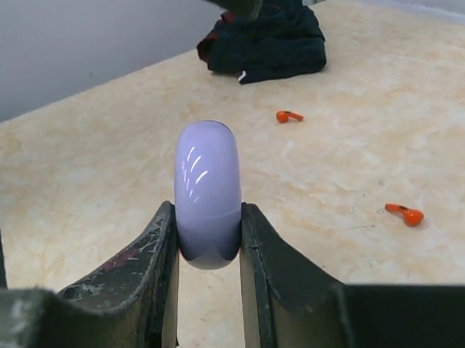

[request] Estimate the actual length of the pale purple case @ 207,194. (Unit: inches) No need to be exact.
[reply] 2
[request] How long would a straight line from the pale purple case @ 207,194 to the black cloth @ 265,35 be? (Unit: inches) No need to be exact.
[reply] 21
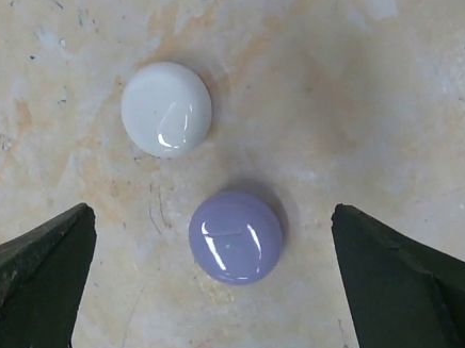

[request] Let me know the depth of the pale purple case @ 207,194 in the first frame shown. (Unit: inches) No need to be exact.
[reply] 5
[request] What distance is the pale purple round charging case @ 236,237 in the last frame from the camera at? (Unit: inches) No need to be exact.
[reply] 8
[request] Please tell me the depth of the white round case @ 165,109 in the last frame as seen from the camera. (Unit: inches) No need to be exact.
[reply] 8
